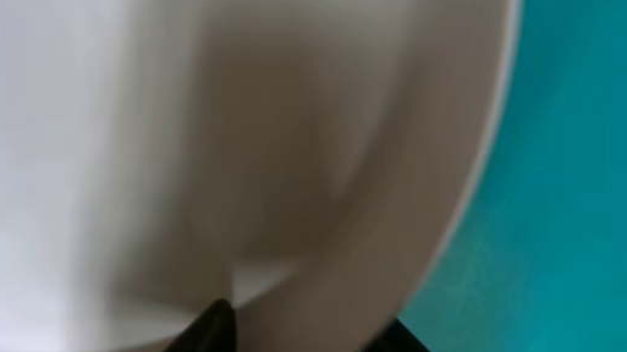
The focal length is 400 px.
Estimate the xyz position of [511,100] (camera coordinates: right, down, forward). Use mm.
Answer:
(45, -17, 91)

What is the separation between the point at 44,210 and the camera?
0.102m

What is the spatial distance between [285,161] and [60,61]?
58 mm

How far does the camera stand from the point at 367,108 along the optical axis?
0.312ft

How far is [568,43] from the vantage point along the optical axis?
3.31 inches

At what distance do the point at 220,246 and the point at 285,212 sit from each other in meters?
0.020

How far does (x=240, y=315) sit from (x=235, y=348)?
11 millimetres

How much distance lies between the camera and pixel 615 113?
0.292ft

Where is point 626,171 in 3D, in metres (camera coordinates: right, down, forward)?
(0.073, -0.001, 0.094)

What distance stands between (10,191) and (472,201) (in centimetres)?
11.8

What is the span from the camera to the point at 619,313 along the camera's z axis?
0.352ft

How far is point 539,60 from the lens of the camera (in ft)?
0.282

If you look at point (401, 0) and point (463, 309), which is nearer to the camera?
point (401, 0)

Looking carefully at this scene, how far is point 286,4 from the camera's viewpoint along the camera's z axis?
0.088m

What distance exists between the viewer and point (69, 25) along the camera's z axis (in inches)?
3.48

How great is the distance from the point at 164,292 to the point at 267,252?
0.031m

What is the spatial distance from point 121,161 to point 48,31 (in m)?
0.034

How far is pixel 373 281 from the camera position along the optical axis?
0.339 feet

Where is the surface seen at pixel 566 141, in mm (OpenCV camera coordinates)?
(57, -8, 91)
